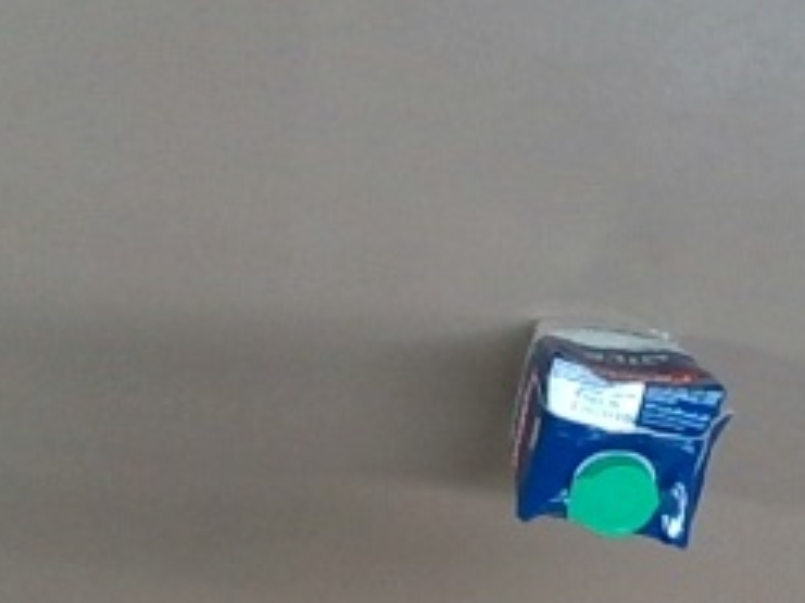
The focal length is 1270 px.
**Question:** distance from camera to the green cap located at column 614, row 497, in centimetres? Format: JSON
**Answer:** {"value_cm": 46.8}

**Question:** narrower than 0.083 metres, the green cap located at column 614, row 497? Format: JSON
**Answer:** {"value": true}

